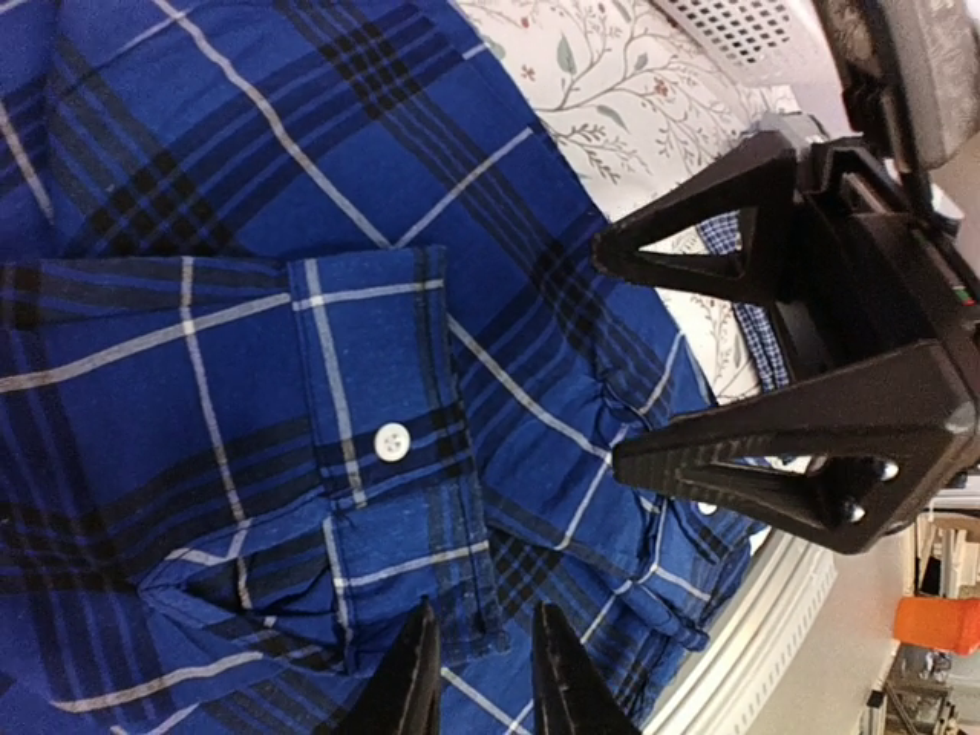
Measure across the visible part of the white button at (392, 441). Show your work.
True span ~ 1.3 cm
Edge pixels: (392, 423), (392, 461)
Span in the image = 461 - 423 = 38 px
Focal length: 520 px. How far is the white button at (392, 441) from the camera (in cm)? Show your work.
Depth = focal length * true span / span in the image = 520 * 1.3 / 38 = 17.8 cm
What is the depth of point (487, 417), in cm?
19.6
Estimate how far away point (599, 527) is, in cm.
20.7
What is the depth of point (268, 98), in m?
0.158
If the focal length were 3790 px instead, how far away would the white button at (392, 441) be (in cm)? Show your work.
Depth = focal length * true span / span in the image = 3790 * 1.3 / 38 = 129.7 cm
